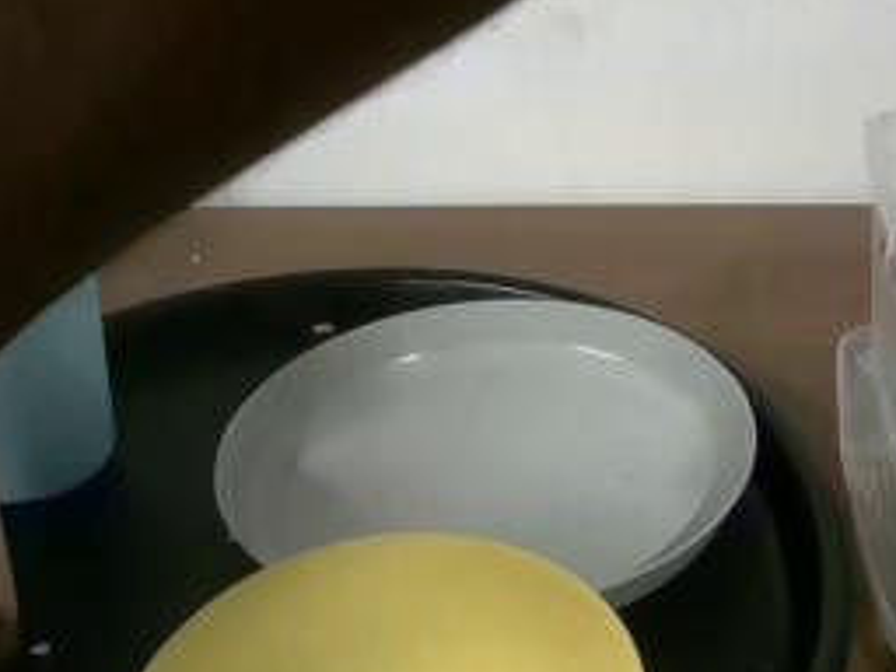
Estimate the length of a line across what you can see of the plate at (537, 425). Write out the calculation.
Physical size ≈ 18.6 cm
Edges: (235, 414), (750, 470)
Size in the image = √((750 - 235)² + (470 - 414)²) = 518 px
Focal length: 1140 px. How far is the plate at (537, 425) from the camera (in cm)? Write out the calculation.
Depth = focal length · physical size / size in the image = 1140 · 18.6 / 518 = 40.9 cm
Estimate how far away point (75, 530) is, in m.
0.403
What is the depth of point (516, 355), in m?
0.467
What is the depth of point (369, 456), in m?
0.425
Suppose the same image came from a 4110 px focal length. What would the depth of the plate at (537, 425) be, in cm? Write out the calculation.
Depth = focal length · physical size / size in the image = 4110 · 18.6 / 518 = 147.6 cm
